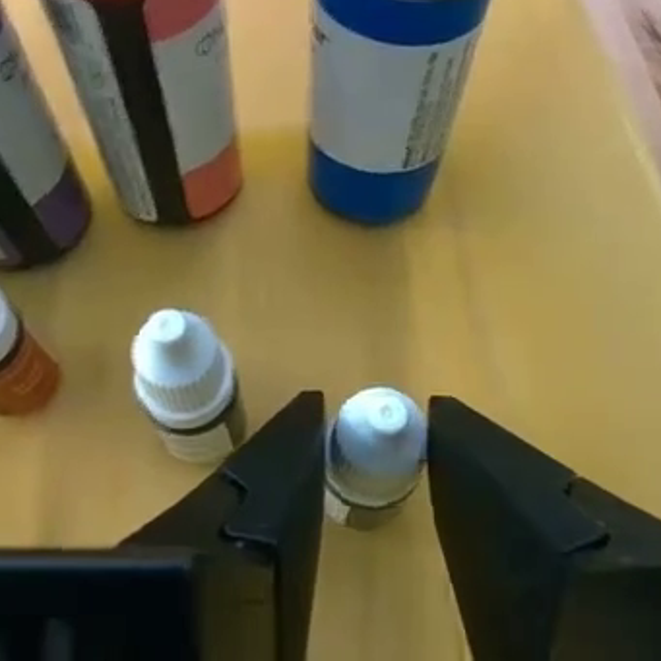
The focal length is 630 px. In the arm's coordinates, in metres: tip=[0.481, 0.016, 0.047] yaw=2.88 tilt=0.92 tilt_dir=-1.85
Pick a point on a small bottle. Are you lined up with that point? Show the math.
Small bottle: pixel (373, 454)
Spot straight below the gripper: (388, 428)
Offset right in the image: about -0.003 m
Offset up in the image: about -0.007 m
Image right, in the arm's axes = (cos(yaw), sin(yaw)) = (cos(2.88), sin(2.88)) = (-0.966, 0.259)
Image up, in the arm's axes = (-sin(yaw), cos(yaw)) = (-0.259, -0.966)
Move = offset right * image right + offset up * image up = -0.003 * (-0.966, 0.259) + (-0.007) * (-0.259, -0.966) = (0.005, 0.006) m
Target = tip + move = (0.481, 0.016) + (0.005, 0.006) = (0.486, 0.022) m
Length of the move = sqrt(0.005^2 + 0.006^2) = 0.008 m
Lined up (within 0.02 m)? 0.008 < 0.02, so yes
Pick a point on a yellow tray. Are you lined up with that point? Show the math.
Yellow tray: pixel (557, 351)
Spot straight below the gripper: (388, 428)
Offset right in the image: about 0.047 m
Offset up in the image: about 0.034 m
Image right, in the arm's axes = (cos(yaw), sin(yaw)) = (cos(2.88), sin(2.88)) = (-0.966, 0.259)
Image up, in the arm's axes = (-sin(yaw), cos(yaw)) = (-0.259, -0.966)
Move = offset right * image right + offset up * image up = 0.047 * (-0.966, 0.259) + 0.034 * (-0.259, -0.966) = (-0.054, -0.021) m
Target = tip + move = (0.481, 0.016) + (-0.054, -0.021) = (0.427, -0.005) m
Length of the move = sqrt((-0.054)^2 + (-0.021)^2) = 0.058 m
Lined up (within 0.02 m)? 0.058 >= 0.02, so no
